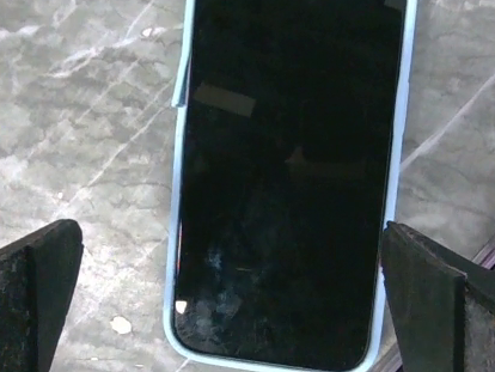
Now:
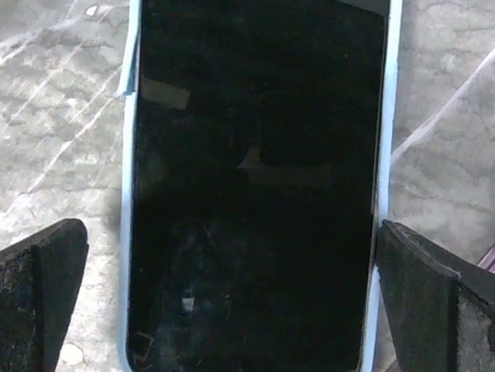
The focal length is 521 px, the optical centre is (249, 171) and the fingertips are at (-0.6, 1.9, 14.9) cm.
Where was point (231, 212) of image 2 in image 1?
[264, 206]
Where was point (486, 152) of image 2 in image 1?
[484, 163]
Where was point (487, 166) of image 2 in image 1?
[484, 175]
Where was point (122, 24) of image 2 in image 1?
[174, 44]
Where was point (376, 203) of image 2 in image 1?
[384, 205]
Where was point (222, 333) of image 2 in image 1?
[252, 309]
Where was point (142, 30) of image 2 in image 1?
[193, 51]
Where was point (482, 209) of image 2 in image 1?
[478, 212]
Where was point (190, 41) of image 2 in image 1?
[233, 62]
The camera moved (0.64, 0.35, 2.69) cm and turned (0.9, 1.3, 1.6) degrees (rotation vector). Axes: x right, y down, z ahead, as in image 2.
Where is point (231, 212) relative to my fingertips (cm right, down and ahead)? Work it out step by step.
Match in image 1: (264, 206)
Lens distortion: small
With the camera's turn undone = (264, 206) rotated by (-0.9, -1.3, -1.6) degrees = (253, 214)
Shift in x = 253 - 231 = 22 px
Pixels from centre = 253 - 249 = 4 px
Depth = (focal length * move right - pixels from centre * move ahead) / shift = (521 * 0.64 - 4 * 2.69) / 22 = (333.44 - 10.76) / 22 = 322.68 / 22 = 14.7 cm
Right of the camera = (x - centre x) * depth / focal length = (231 - 249) * 14.7 / 521 = -0.5 cm
Down from the camera = (y - centre y) * depth / focal length = (212 - 171) * 14.7 / 521 = 1.2 cm
Offset = (right, down, depth) - fingertips = (-0.5, 1.2, 14.7) - (-0.6, 1.9, 14.9) = (0.1, -0.7, -0.2) cm
Between the fingers? yes
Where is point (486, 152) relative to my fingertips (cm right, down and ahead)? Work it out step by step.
Match in image 1: (484, 163)
Lens distortion: small
With the camera's turn undone = (484, 163) rotated by (-0.9, -1.3, -1.6) degrees = (470, 165)
Shift in x = 470 - 486 = -16 px
Pixels from centre = 470 - 249 = 221 px
Depth = (focal length * move right - pixels from centre * move ahead) / shift = (521 * 0.64 - 221 * 2.69) / (-16) = (333.44 - 594.49) / (-16) = -261.05 / (-16) = 16.3 cm
Right of the camera = (x - centre x) * depth / focal length = (486 - 249) * 16.3 / 521 = 7.4 cm
Down from the camera = (y - centre y) * depth / focal length = (152 - 171) * 16.3 / 521 = -0.6 cm
Offset = (right, down, depth) - fingertips = (7.4, -0.6, 16.3) - (-0.6, 1.9, 14.9) = (8.0, -2.5, 1.4) cm
Between the fingers? no
